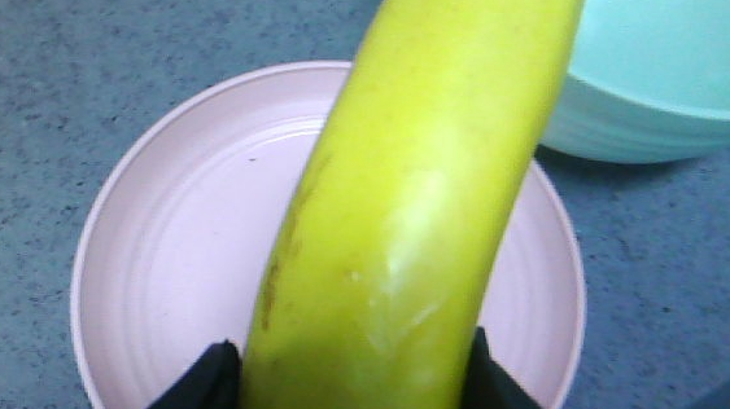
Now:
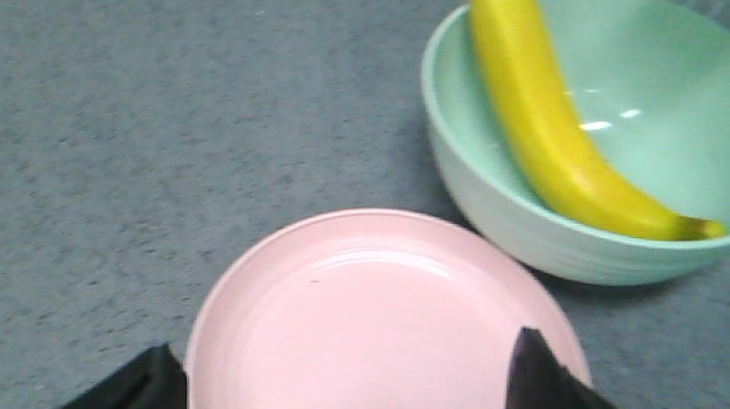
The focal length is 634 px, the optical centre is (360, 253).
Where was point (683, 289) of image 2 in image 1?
[699, 164]
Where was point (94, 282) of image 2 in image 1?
out of view
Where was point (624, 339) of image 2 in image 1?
[626, 228]
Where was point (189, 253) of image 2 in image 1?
[85, 120]
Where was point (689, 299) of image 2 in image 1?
[704, 177]
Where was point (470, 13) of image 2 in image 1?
out of view
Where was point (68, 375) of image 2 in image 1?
out of view
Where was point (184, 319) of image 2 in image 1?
[79, 210]
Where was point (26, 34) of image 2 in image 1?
out of view
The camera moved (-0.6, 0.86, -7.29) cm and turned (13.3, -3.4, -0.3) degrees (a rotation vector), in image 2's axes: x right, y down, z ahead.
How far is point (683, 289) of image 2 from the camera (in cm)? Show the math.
Match in image 1: (699, 164)
Lens distortion: small
Without the rotation = (699, 164) rotated by (-13.3, 3.4, 0.3) degrees = (747, 313)
Shift in x = 747 - 683 = 64 px
Pixels from centre = 747 - 360 = 387 px
Depth = (focal length × move right - pixels from centre × move ahead) / shift = (634 × (-0.6) - 387 × (-7.29)) / 64 = (-380.4 - (-2821.23)) / 64 = 2440.83 / 64 = 38.1 cm
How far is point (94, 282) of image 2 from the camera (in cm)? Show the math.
Match in image 1: out of view, so can't triangulate
Depth ≈ 36.2 cm
